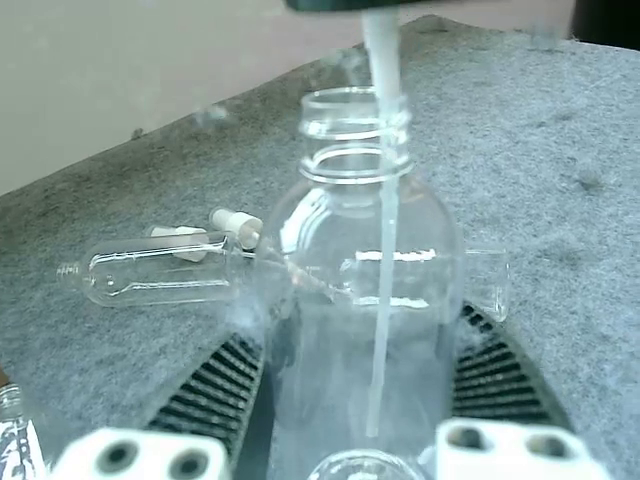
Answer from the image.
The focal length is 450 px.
Which one is less deep in the scene, the surface at column 368, row 452 or the surface at column 455, row 96? Answer: surface at column 368, row 452
Which one is less deep in the scene, the surface at column 168, row 65 or the surface at column 512, row 285? Answer: surface at column 512, row 285
Which one is less deep in the scene, the surface at column 127, row 445 or the surface at column 596, row 239? Answer: surface at column 127, row 445
In this picture, how far from the camera is the surface at column 487, row 309 (cm)? A rough figure will do. Digits only. Answer: 25
